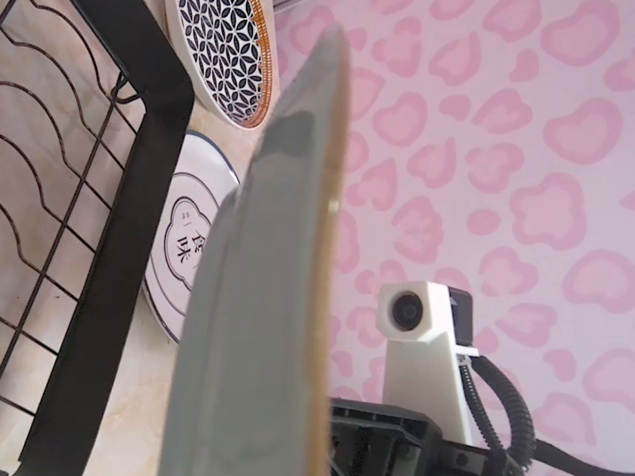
How much distance separates the camera from the spot at pixel column 5, row 311 (cm)?
Around 23.6 cm.
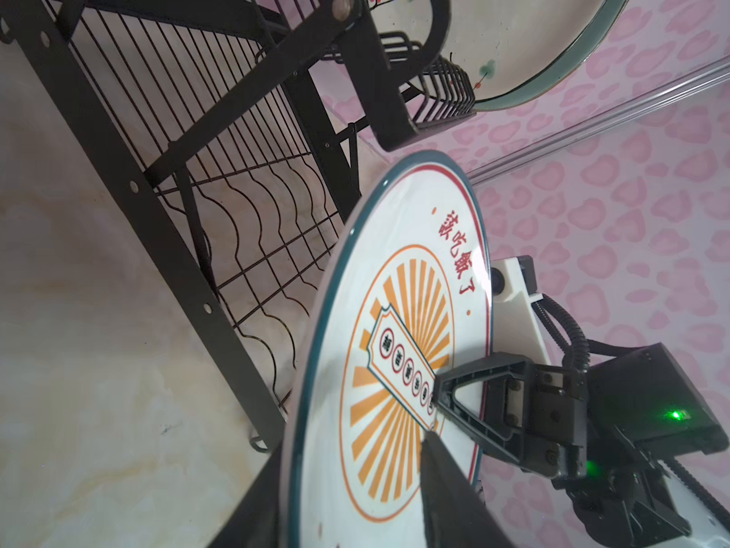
How much distance separates the camera from the spot at pixel column 597, row 398 (cm)?
Around 24.6 cm.
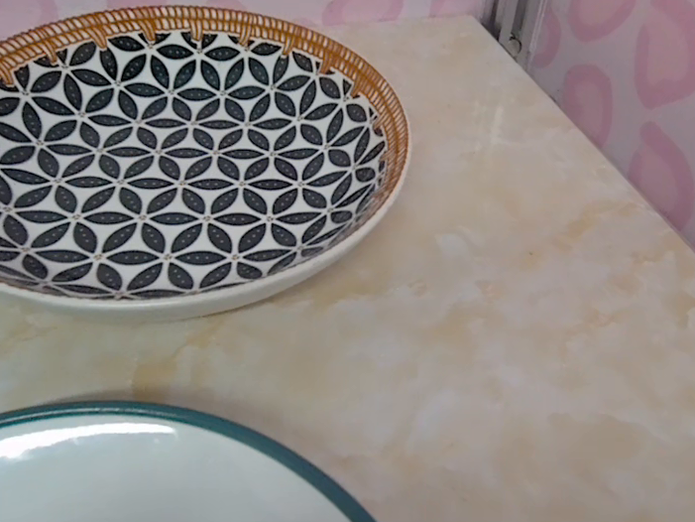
How much distance separates the camera from the spot at pixel column 400, row 138 (cm)?
Around 28.4 cm.
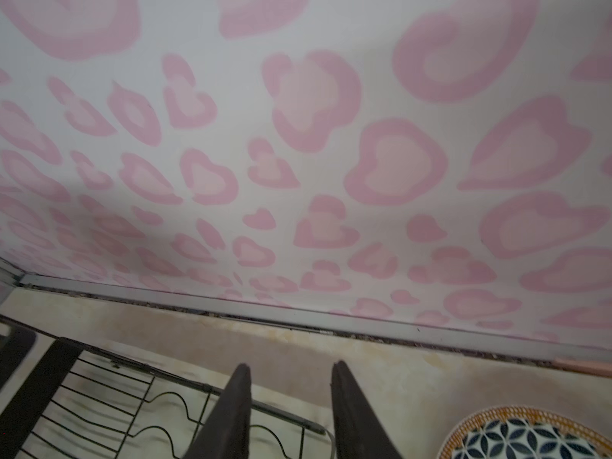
How much distance separates the camera from the spot at pixel column 360, row 190 (cm)?
Around 21.1 cm.
